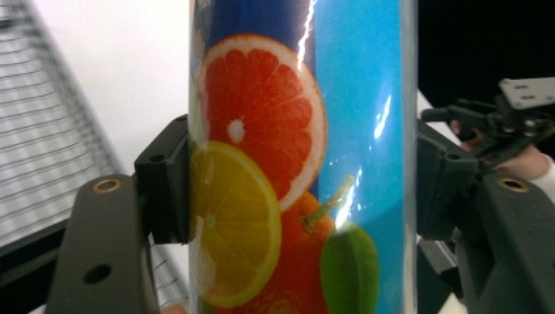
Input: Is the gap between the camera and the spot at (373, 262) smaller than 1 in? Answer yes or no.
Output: No
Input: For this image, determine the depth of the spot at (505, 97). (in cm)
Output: Its depth is about 37.0 cm.
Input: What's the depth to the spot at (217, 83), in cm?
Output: I'd say 7.0 cm.
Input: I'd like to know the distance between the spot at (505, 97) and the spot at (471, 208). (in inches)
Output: ~15.6 in
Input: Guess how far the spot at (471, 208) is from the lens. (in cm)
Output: 7.5 cm.
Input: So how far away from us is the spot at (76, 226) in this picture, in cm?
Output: The camera is 6.1 cm from the spot at (76, 226).
